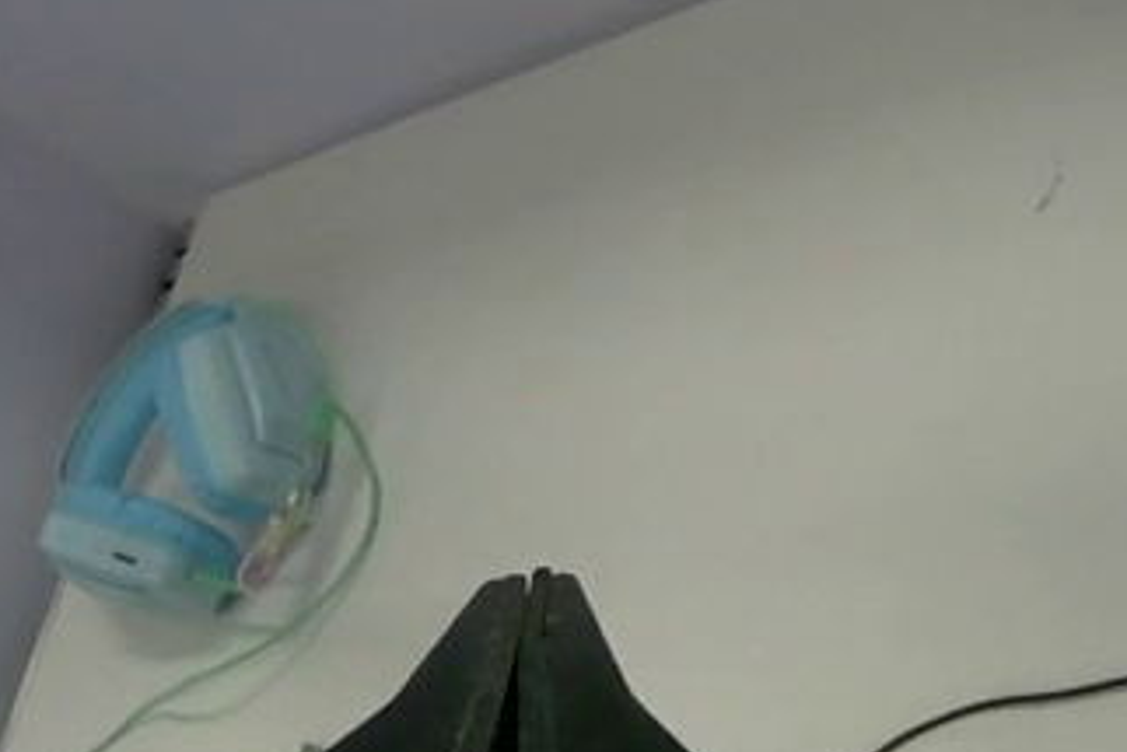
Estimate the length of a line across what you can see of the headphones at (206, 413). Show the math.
Real span ≈ 17.0 cm
Edge pixels: (156, 608), (236, 300)
Span in pixels = √((236 - 156)² + (608 - 300)²) = 318 px
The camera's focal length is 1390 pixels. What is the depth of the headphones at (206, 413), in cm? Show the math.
Depth = focal length · real span / span in pixels = 1390 · 17.0 / 318 = 74.3 cm
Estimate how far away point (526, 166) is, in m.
0.773
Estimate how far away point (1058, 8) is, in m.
0.579
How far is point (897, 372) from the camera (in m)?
0.546
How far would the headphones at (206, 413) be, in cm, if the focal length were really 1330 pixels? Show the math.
Depth = focal length · real span / span in pixels = 1330 · 17.0 / 318 = 71.1 cm
